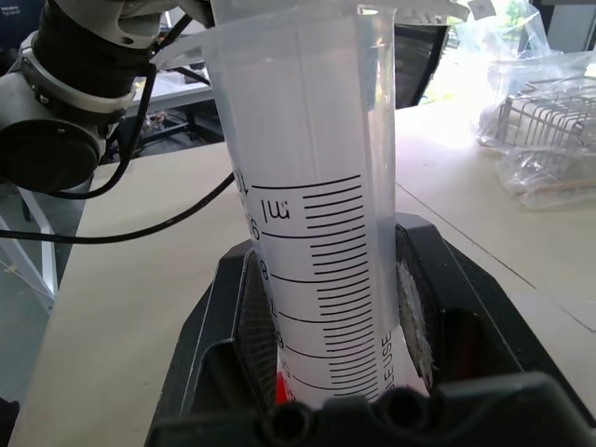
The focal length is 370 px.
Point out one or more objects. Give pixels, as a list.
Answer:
- clear syringe (316, 214)

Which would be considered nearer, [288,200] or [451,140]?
[288,200]

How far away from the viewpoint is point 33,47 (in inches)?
8.33

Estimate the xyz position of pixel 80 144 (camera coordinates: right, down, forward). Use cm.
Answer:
(-13.5, -5.0, 23.2)

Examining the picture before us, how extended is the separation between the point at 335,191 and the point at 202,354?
3.7 cm

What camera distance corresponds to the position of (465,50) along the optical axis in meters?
0.539

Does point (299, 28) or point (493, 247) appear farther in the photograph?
point (493, 247)

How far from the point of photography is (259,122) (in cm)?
6.8

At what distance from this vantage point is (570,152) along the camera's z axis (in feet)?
1.240

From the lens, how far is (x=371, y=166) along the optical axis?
2.81 inches

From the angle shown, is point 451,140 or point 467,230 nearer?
point 467,230

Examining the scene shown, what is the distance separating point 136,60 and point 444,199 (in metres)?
0.359

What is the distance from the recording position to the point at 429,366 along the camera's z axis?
0.067 m

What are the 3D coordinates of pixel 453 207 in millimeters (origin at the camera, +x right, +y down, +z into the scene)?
(184, -18, 422)

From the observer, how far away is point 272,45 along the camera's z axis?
0.203 feet

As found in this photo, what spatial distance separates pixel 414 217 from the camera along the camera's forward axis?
3.33 inches

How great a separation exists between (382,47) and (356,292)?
0.049m

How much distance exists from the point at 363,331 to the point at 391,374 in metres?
0.022
